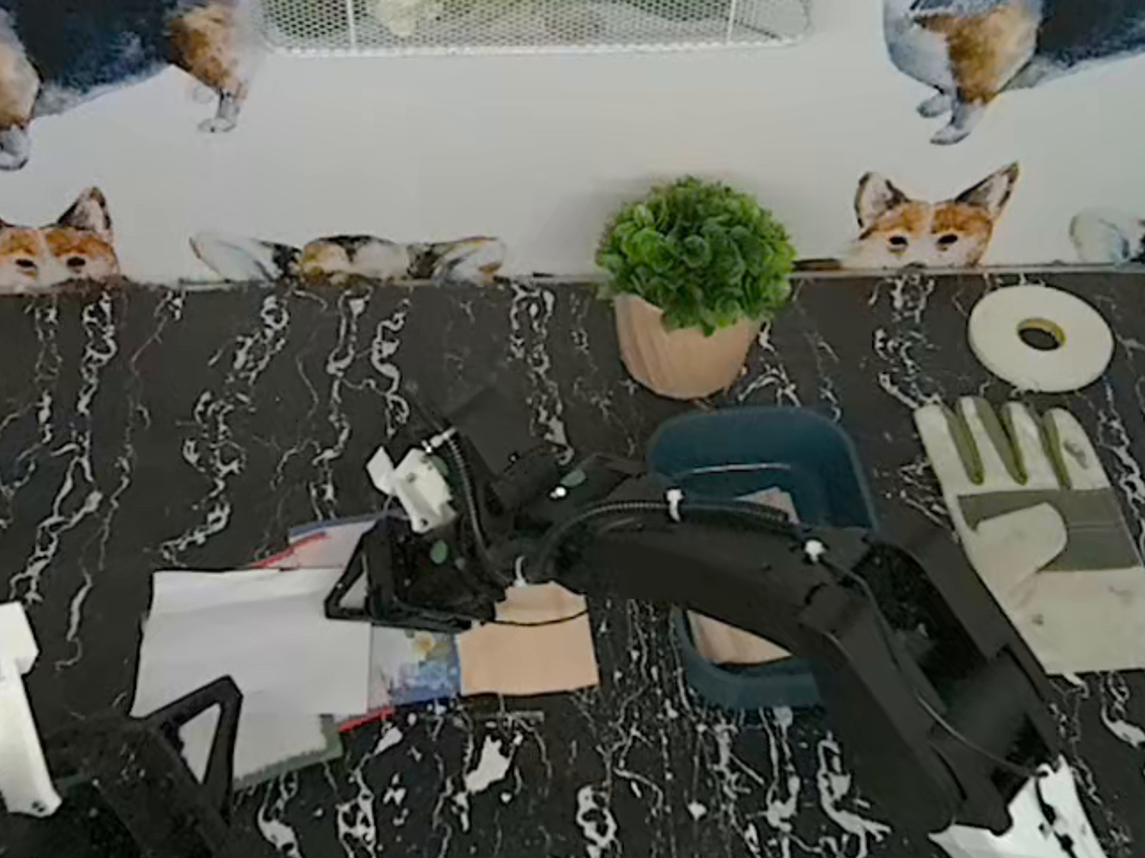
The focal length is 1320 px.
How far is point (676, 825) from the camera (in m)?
0.910
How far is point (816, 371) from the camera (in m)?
1.178
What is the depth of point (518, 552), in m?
0.788
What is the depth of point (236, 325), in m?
1.214
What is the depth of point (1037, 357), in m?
1.182
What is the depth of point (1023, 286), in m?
1.235
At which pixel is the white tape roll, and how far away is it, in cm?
(993, 337), 119.4 cm
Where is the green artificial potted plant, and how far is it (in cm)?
(713, 257), 101.6 cm
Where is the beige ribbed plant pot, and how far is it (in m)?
(674, 364), 1.103 m
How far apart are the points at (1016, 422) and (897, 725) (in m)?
0.588
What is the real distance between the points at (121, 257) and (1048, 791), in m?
0.932
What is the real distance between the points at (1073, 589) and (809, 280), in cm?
37.5
